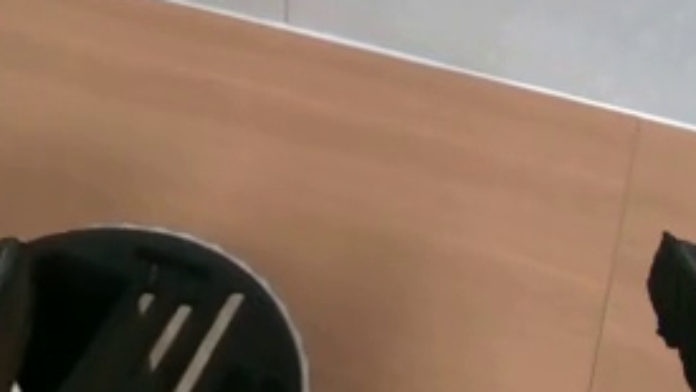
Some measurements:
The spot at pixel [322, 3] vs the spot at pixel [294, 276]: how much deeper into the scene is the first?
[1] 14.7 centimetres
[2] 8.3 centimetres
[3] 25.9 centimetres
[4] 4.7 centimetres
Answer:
1
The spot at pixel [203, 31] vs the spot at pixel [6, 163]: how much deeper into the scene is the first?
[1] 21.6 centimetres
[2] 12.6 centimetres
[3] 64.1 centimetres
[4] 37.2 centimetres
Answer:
2
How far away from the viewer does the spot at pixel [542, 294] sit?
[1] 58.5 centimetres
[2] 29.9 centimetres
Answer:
1
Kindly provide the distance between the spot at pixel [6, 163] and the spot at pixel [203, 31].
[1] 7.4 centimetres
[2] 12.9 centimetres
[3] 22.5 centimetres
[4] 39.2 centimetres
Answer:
3
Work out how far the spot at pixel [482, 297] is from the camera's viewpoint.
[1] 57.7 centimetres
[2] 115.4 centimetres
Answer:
1
